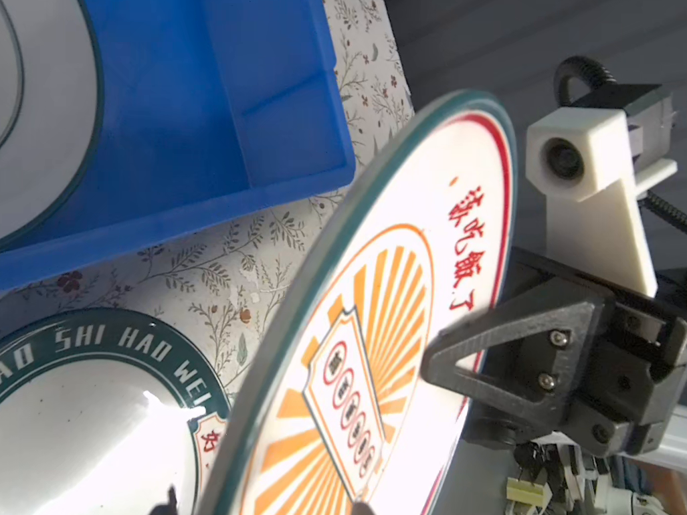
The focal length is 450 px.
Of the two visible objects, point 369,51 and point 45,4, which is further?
point 369,51

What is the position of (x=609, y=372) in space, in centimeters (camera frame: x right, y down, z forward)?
(11.8, 5.0, 23.1)

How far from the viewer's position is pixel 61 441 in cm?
22.1

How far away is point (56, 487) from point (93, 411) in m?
0.040

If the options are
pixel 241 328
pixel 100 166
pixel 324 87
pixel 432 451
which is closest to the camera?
pixel 432 451

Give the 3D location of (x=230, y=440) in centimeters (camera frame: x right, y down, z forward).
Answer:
(-1.8, 2.8, 7.0)

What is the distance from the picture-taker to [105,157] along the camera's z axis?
26.5 cm

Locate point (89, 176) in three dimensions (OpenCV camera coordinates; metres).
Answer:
(-0.155, -0.047, 0.254)

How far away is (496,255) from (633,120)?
69 mm

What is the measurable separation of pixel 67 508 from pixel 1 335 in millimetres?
96

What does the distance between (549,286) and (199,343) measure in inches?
8.67

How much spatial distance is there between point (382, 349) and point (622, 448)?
0.149 metres

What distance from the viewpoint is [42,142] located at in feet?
0.691

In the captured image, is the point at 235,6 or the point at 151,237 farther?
the point at 235,6

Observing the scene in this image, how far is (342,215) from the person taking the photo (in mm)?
88

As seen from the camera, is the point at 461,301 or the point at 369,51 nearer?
the point at 461,301

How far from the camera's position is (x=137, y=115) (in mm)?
288

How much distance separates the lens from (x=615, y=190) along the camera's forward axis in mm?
216

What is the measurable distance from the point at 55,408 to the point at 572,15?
0.690 metres

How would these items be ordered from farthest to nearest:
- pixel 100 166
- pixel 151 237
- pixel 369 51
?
pixel 369 51
pixel 100 166
pixel 151 237

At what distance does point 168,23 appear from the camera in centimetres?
32.0

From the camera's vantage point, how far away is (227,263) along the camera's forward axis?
348 millimetres

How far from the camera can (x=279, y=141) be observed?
348 mm
